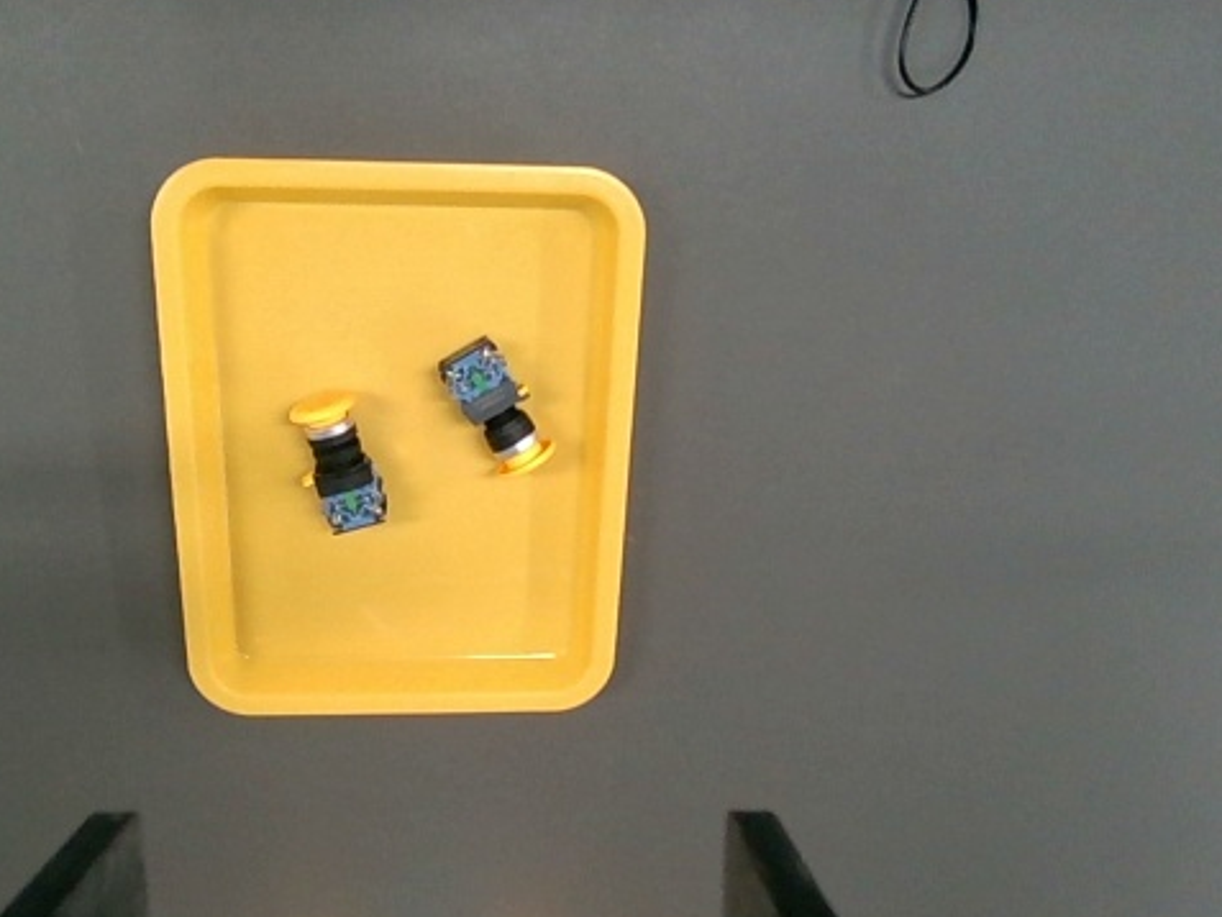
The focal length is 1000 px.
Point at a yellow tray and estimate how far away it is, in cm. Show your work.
Location: (306, 275)
Opposite edges: (397, 165), (397, 710)
Apparent span = 710 - 165 = 545 px
Physical span ≈ 33.2 cm
Distance from the camera = focal length × physical span / apparent span = 1000 × 33.2 / 545 = 60.9 cm
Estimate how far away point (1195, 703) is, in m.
0.702
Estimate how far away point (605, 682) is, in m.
0.643
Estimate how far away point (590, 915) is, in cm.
73.0
